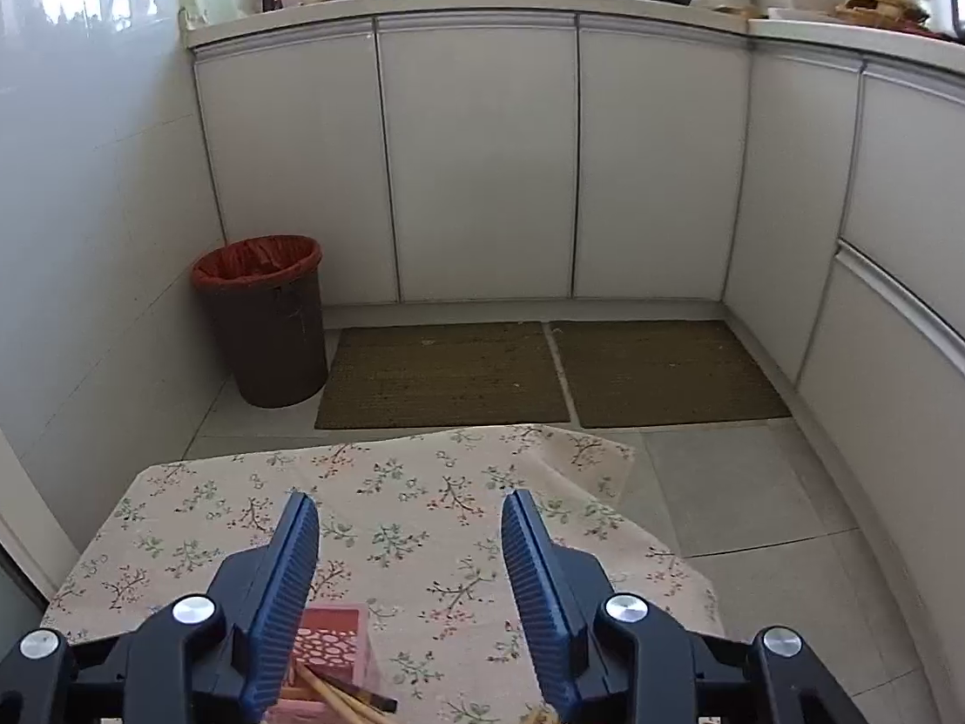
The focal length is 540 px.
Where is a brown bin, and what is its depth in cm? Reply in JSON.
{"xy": [258, 286], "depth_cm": 91.9}
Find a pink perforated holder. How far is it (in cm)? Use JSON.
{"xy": [331, 644], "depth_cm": 31.4}
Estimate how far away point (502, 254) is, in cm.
115.9
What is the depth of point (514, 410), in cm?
102.3
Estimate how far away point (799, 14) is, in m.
0.773
